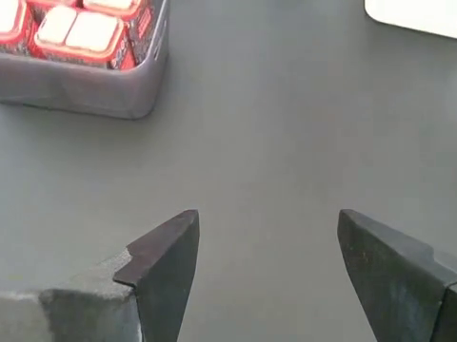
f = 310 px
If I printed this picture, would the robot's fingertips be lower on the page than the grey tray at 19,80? yes
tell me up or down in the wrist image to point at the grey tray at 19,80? up
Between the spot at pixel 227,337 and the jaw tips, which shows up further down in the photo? the spot at pixel 227,337
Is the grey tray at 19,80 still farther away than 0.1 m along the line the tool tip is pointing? yes
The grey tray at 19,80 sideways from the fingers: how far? left 0.209 m
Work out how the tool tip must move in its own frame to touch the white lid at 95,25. left 0.133 m, then up 0.086 m, then forward 0.193 m
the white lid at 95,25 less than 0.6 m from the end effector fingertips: yes
